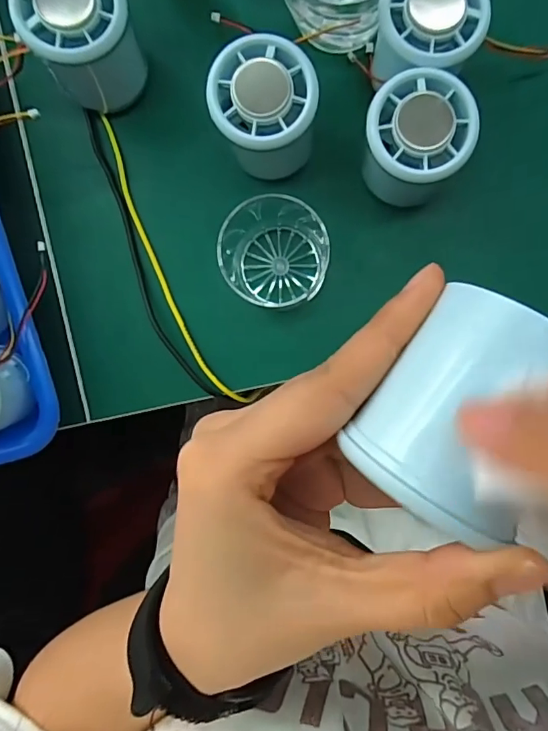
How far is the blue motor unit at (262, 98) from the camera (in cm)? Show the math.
Edges: (262, 33), (262, 179)
Actual size ~ 8.4 cm
Size in pixels = 179 - 33 = 146 px
Focal length ~ 480 px
Distance from the camera = focal length * actual size / size in pixels = 480 * 8.4 / 146 = 27.6 cm
